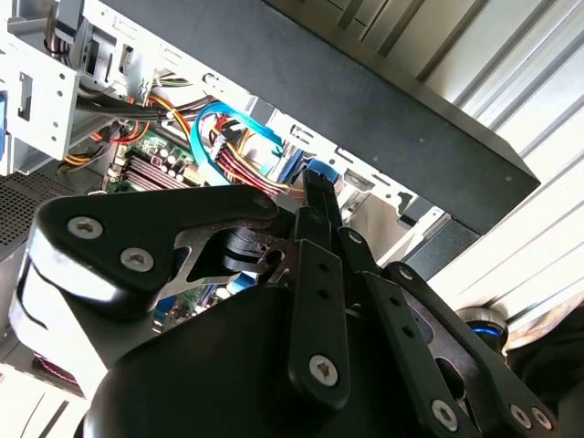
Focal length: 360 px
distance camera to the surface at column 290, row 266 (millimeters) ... 95
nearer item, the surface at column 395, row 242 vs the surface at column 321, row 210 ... surface at column 321, row 210
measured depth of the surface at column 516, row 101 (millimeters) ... 303
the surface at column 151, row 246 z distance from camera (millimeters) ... 77
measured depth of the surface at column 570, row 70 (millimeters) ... 284
